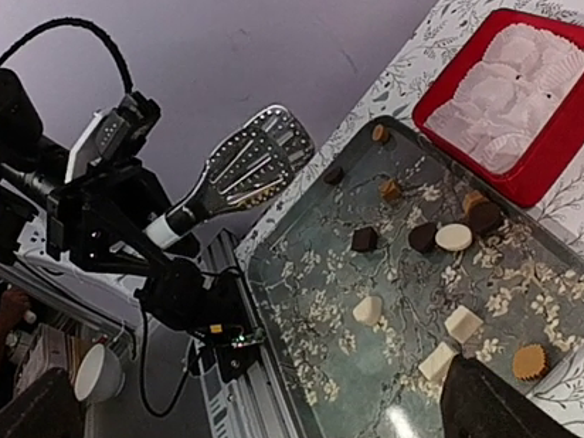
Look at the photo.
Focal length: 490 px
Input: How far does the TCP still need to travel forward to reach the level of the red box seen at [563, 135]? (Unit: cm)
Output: 29 cm.
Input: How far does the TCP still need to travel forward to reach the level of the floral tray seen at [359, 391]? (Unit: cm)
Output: 23 cm.
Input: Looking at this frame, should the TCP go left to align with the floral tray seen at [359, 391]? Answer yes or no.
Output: no
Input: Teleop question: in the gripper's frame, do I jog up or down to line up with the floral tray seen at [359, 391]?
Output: It's down.
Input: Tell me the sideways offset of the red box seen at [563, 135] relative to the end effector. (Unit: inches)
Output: 11 in right, roughly.
